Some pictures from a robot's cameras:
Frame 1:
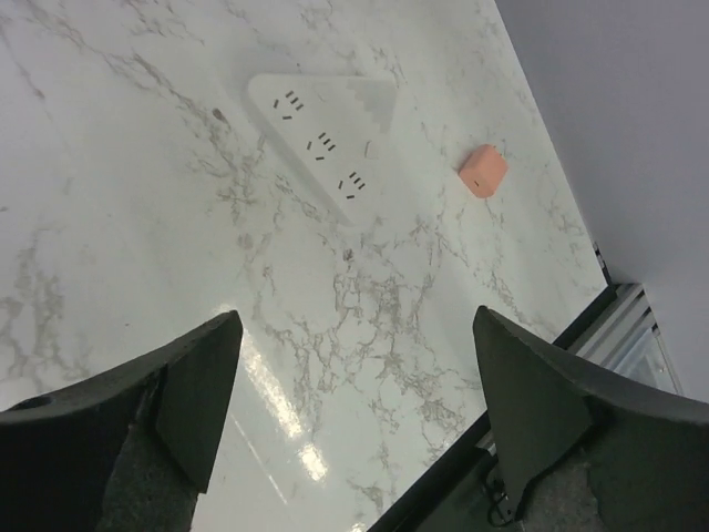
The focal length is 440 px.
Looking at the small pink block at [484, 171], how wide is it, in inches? 2.1 in
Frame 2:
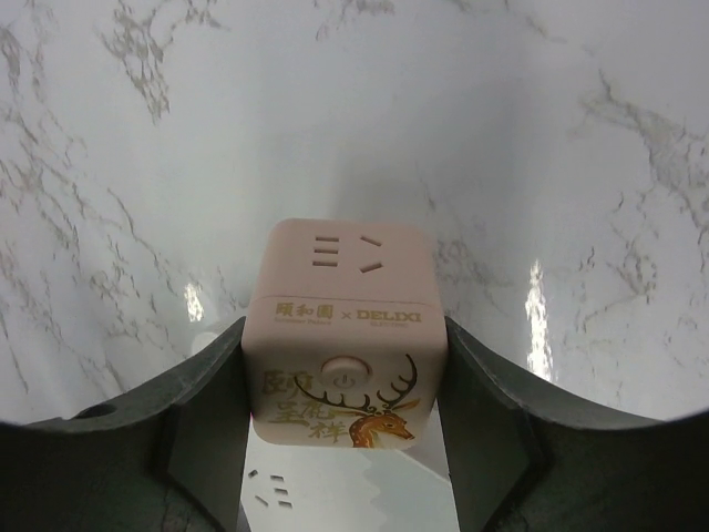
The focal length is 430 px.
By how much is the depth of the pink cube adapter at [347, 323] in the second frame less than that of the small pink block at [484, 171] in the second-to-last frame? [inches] 14.1 in
